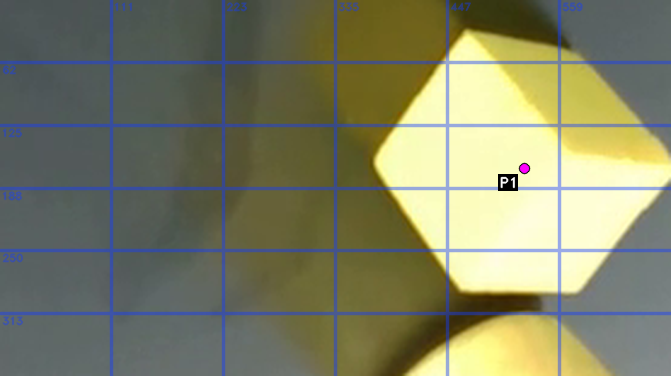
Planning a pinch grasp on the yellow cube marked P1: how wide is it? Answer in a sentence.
The true width of the yellow cube marked P1 is 42 mm.
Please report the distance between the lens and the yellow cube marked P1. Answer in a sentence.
Looking through the camera, the yellow cube marked P1 is about 229 mm away.
